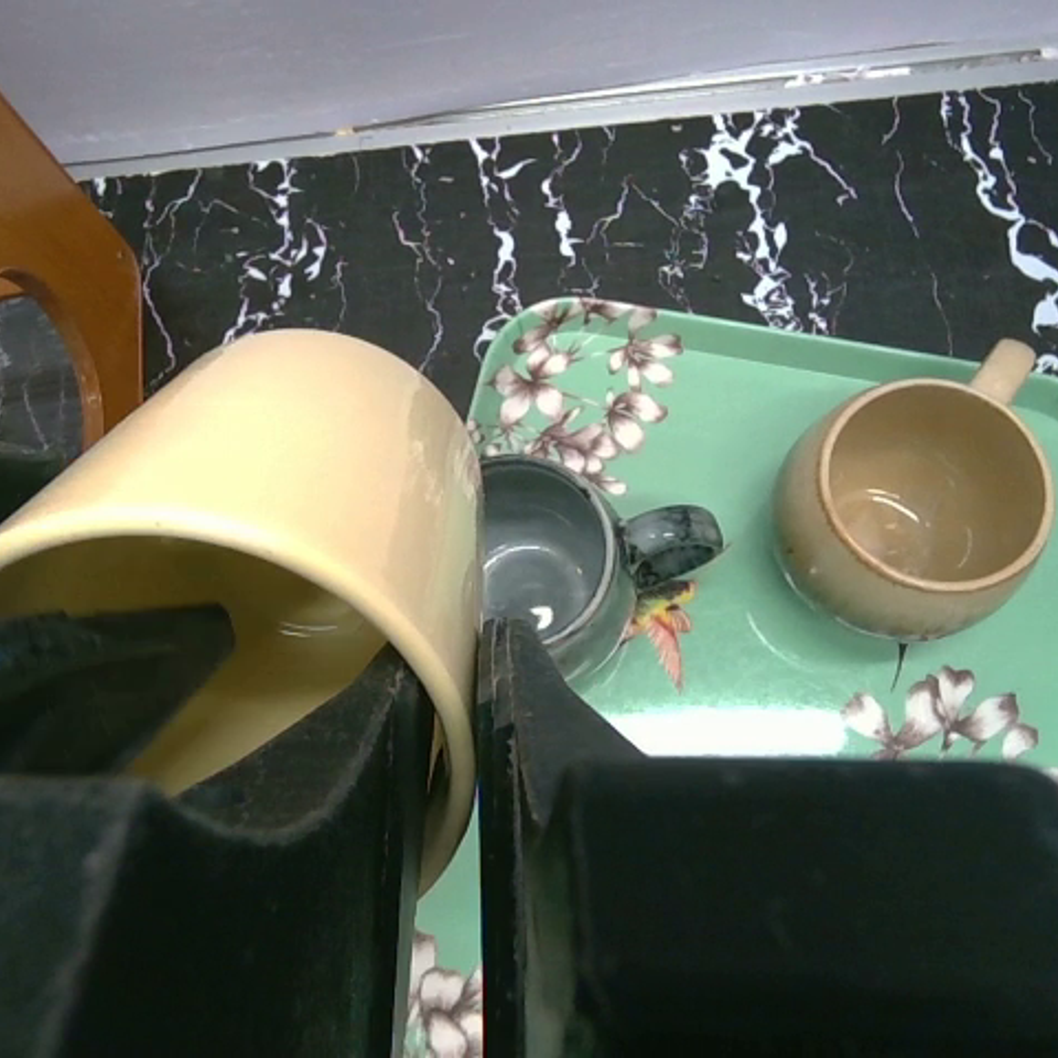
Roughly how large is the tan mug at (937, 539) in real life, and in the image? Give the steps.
True size ~ 9.7 cm
Edge pixels: (881, 385), (969, 625)
Apparent size = sqrt((969 - 881)**2 + (625 - 385)**2) = 256 px
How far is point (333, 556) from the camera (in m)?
0.11
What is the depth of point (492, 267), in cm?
47.2
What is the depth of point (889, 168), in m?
0.47
